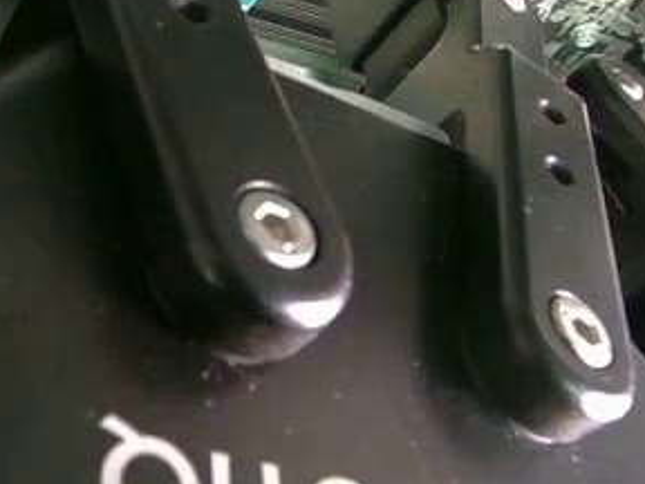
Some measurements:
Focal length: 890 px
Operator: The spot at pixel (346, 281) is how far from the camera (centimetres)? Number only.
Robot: 7.1
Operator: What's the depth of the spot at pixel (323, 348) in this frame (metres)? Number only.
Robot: 0.073
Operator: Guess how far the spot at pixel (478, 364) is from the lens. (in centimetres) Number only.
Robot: 8.2
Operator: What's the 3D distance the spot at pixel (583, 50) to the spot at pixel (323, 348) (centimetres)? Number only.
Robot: 21.4
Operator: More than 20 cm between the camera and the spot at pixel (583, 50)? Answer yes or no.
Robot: yes
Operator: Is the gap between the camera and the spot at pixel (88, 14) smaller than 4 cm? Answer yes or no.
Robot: no
